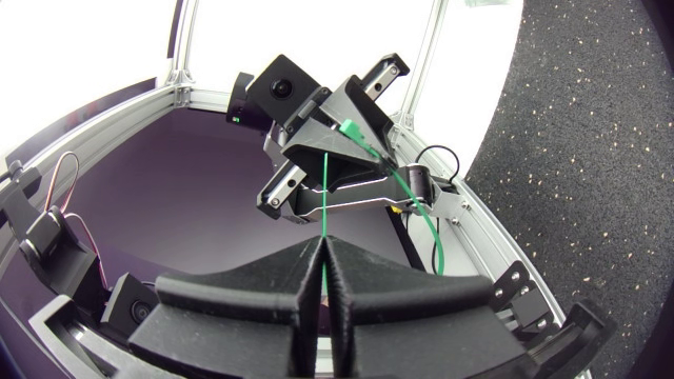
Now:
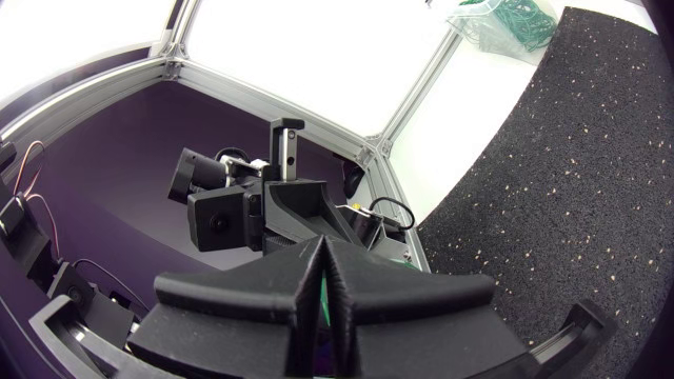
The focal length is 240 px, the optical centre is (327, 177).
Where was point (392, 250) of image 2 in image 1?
[449, 203]
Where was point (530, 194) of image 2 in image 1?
[556, 110]
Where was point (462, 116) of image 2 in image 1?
[472, 68]
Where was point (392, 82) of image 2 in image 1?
hidden
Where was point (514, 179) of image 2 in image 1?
[538, 103]
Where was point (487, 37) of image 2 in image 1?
out of view
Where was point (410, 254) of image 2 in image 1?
[468, 203]
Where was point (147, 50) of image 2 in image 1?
[153, 80]
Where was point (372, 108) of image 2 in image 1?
hidden
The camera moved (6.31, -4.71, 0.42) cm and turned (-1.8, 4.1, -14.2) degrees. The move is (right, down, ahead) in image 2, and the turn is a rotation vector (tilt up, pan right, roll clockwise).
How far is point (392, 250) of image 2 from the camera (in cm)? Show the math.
In image 1: (449, 203)
Lens distortion: too large to triangulate
Estimated depth ≈ 42.3 cm
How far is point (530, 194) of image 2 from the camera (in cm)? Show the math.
In image 1: (556, 110)
Lens distortion: too large to triangulate
Estimated depth ≈ 24.3 cm
